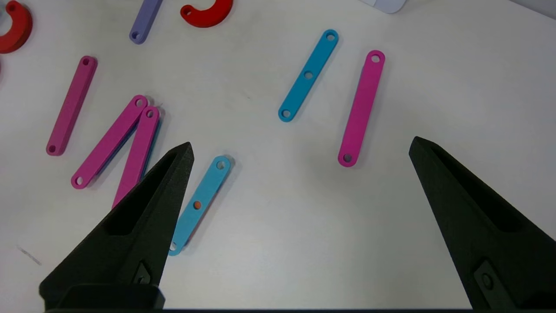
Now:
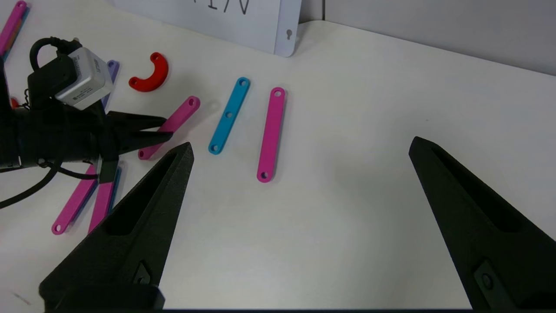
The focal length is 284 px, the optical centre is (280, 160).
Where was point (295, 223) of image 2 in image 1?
[377, 221]
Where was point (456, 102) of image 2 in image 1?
out of view
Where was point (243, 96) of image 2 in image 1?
[328, 54]
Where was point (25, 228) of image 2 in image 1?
[36, 175]
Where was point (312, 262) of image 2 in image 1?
[392, 269]
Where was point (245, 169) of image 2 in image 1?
[321, 146]
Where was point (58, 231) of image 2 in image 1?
[79, 185]
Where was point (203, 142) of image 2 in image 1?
[271, 104]
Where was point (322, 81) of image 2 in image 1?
[431, 53]
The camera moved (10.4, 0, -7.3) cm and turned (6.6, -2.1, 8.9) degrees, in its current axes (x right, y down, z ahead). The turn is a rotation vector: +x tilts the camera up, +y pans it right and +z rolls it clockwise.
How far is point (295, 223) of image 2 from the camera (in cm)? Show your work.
In image 1: (377, 221)
Lens distortion: small
Corrected for the turn = (377, 221) rotated by (-6.6, 2.1, -8.9) degrees = (403, 240)
Shift in x = 403 - 295 = 108 px
Pixels from centre = 403 - 280 = 123 px
Depth = (focal length * move right - pixels from centre * move ahead) / shift = (284 * 10.4 - 123 * (-7.3)) / 108 = (2953.6 - (-897.9)) / 108 = 3851.5 / 108 = 35.7 cm
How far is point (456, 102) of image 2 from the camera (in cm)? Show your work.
In image 1: out of view, so can't triangulate
Depth by eye ≈ 36.2 cm
